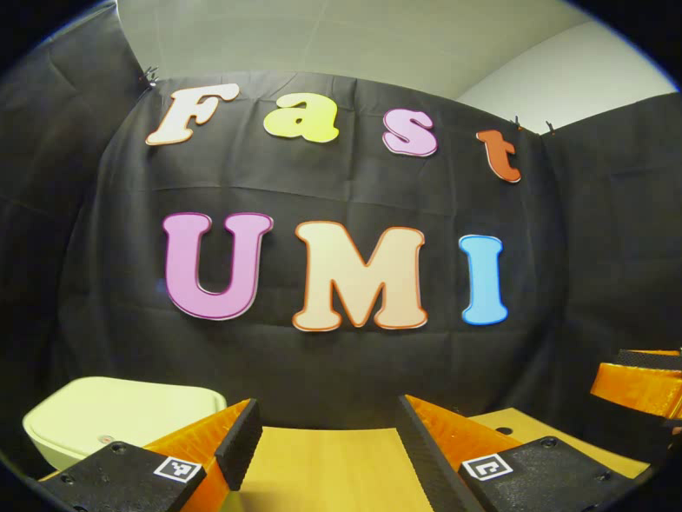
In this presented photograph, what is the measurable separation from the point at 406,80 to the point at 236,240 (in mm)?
2178

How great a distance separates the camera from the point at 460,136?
2.700 ft

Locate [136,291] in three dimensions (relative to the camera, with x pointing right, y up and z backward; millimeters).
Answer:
(-566, -100, -614)

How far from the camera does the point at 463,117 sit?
847 millimetres

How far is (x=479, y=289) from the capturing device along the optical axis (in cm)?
71.9

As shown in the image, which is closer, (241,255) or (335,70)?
(241,255)

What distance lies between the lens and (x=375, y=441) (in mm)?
541

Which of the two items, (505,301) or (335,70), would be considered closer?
(505,301)

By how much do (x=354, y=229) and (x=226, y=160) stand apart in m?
0.425

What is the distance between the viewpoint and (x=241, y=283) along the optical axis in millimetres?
652

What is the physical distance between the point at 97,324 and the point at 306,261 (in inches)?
27.48

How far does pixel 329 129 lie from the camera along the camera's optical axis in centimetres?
76.9

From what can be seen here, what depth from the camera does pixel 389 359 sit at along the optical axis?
0.672 m

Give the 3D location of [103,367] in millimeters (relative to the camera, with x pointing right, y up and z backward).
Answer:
(-758, -383, -571)

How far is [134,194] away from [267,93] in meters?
0.557

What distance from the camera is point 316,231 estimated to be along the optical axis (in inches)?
27.33
